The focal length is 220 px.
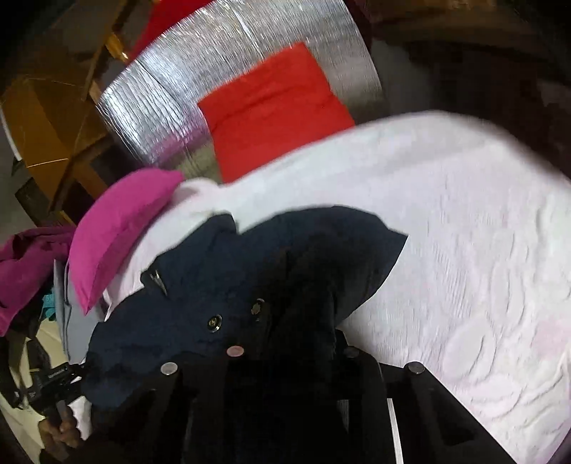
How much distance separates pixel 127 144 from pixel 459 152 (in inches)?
39.58

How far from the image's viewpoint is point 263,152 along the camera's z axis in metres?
0.518

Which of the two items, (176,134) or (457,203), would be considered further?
(176,134)

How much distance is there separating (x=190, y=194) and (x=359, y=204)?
0.365m

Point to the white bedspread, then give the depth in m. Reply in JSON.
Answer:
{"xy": [463, 250], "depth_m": 0.155}

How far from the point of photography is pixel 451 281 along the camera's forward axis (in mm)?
146

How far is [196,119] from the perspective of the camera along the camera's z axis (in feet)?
2.080

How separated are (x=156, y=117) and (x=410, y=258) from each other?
2.848ft

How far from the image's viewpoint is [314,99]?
48.6 cm

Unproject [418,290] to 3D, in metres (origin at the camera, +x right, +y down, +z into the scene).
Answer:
(0.109, 0.036, 0.157)

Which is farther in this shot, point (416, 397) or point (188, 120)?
point (188, 120)

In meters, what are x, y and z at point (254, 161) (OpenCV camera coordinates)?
(-0.083, -0.216, 0.524)

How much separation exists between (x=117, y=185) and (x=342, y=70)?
0.723 metres

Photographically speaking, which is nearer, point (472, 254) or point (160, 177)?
point (472, 254)

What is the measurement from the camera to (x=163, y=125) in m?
0.618

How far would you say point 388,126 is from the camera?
0.359m

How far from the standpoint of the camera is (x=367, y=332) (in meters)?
0.155

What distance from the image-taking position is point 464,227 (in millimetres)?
166
